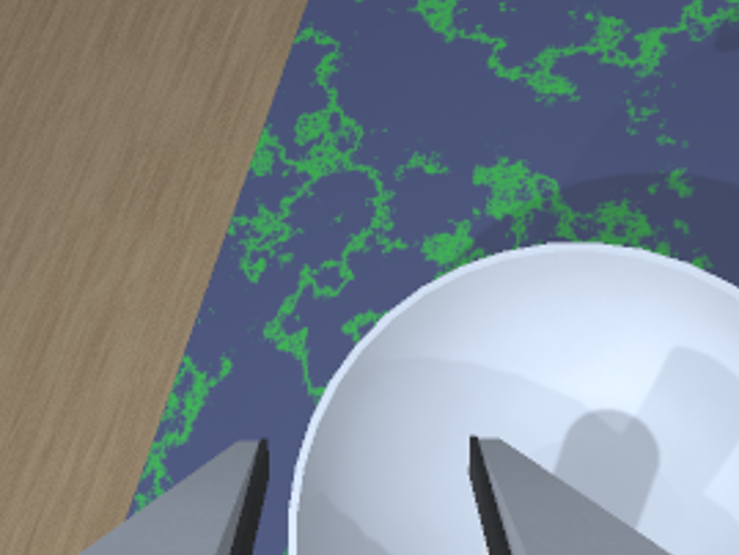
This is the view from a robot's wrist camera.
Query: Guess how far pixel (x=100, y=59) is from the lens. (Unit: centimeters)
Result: 153.2
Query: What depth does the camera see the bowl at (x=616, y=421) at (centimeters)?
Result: 32.5
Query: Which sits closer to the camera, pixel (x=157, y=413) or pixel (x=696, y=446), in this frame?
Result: pixel (x=696, y=446)
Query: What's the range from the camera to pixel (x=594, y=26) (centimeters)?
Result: 39.5
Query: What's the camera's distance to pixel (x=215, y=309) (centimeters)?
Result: 40.7
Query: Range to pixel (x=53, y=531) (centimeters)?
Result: 121.4
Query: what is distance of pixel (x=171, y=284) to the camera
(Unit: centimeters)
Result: 130.1
